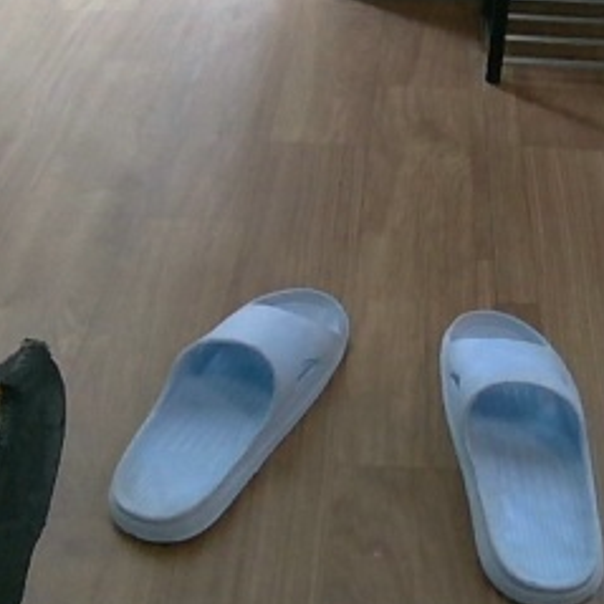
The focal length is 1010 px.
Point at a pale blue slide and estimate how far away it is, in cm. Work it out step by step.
Location: (248, 380)
Edges: (172, 368), (272, 449)
Span in the image = sqrt((272 - 172)**2 + (449 - 368)**2) = 129 px
Actual span ~ 9.5 cm
Distance = focal length * actual span / span in the image = 1010 * 9.5 / 129 = 74.4 cm
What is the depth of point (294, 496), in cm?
67.7
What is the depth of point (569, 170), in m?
1.01
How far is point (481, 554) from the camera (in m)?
0.64
